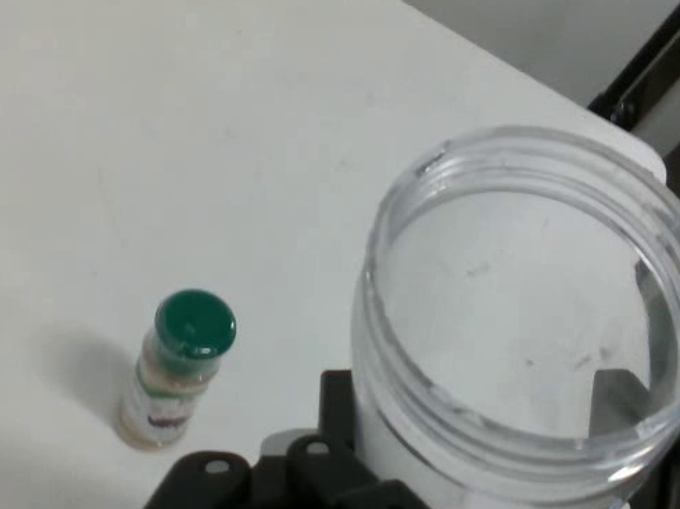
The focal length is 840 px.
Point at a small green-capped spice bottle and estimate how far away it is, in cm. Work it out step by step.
Position in the image: (192, 333)
Edges: (140, 353), (207, 386)
Apparent span = sqrt((207 - 140)^2 + (386 - 353)^2) = 75 px
True span ≈ 3.5 cm
Depth = focal length * true span / apparent span = 840 * 3.5 / 75 = 39.2 cm
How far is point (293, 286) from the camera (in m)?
0.536
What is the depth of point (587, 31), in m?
0.999
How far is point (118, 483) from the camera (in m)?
0.432
